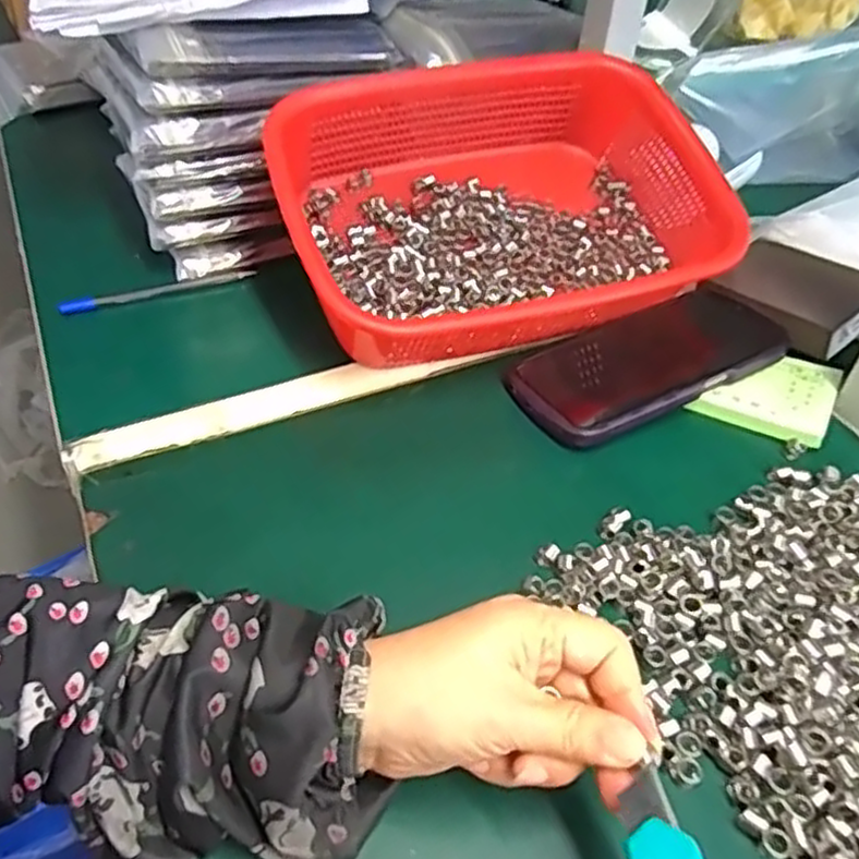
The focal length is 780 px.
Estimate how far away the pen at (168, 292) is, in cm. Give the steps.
Opposite edges: (56, 310), (256, 273)
Physical size parallel to the image plane ≈ 14.9 cm
Size in pixels = √((256 − 56)² + (310 − 273)²) = 203 px
Depth = focal length × physical size / size in pixels = 780 × 14.9 / 203 = 57.3 cm
